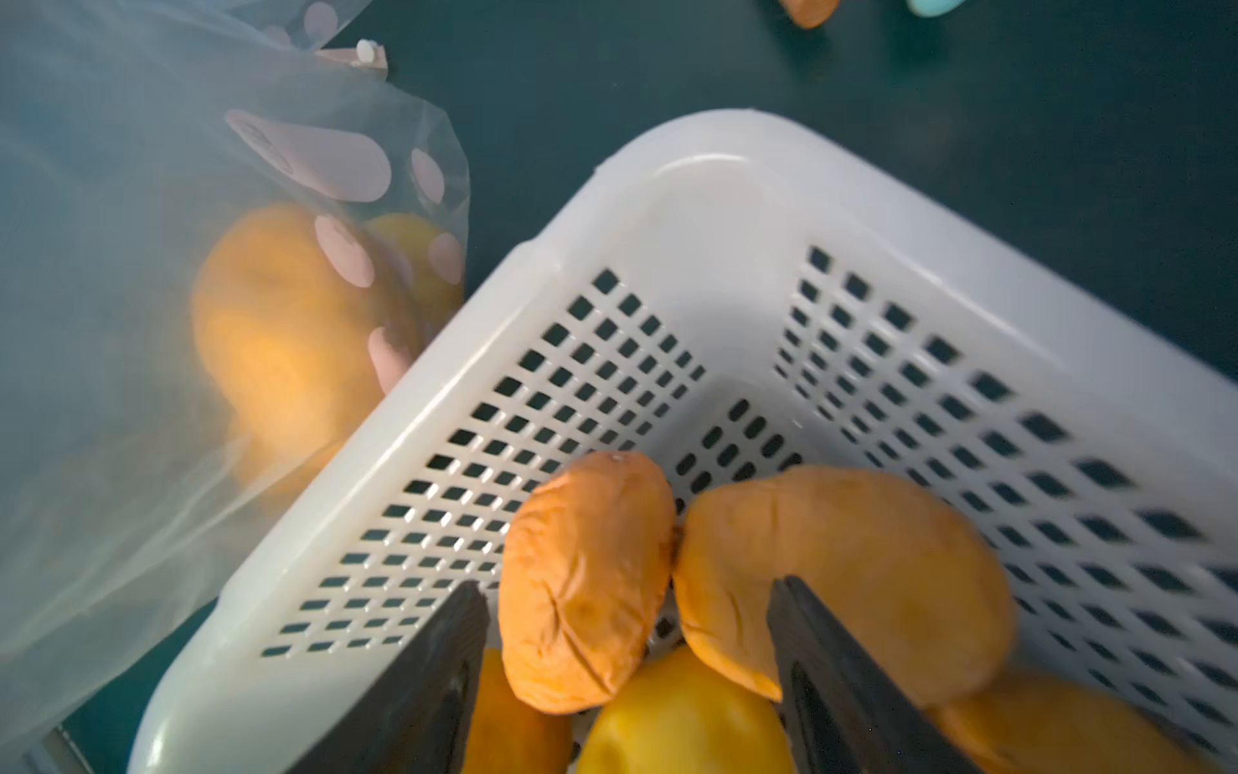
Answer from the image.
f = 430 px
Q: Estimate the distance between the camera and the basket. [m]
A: 0.115 m, roughly.
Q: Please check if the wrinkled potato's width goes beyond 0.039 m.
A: Yes
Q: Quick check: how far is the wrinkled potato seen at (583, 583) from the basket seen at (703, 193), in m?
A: Estimated: 0.106 m.
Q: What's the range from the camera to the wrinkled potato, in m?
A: It's roughly 0.124 m from the lens.
